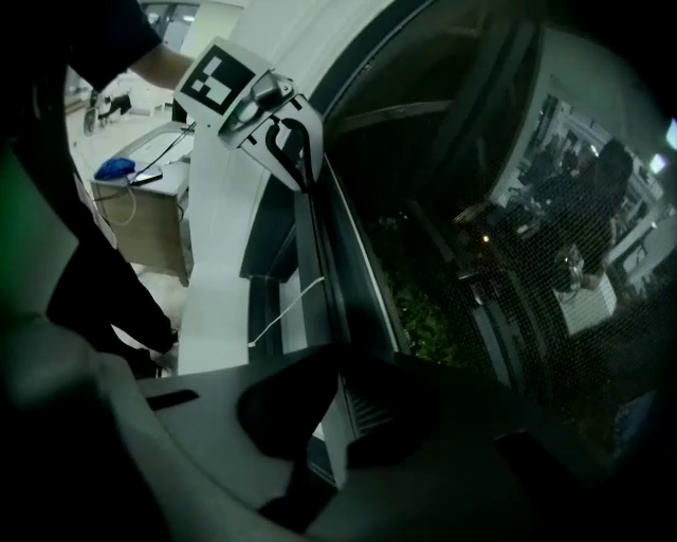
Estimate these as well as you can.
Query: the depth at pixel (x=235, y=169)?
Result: Close to 14.3 inches.
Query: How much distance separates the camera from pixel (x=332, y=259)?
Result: That's 6.2 inches.
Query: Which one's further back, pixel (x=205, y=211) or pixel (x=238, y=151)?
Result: Farther: pixel (x=205, y=211)
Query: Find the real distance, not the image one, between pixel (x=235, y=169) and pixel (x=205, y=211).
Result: They're about 7.7 inches apart.
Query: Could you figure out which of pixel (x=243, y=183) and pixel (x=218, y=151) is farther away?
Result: Pixel (x=243, y=183) is more distant.
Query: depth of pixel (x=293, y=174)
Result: I'd say 7.4 inches.
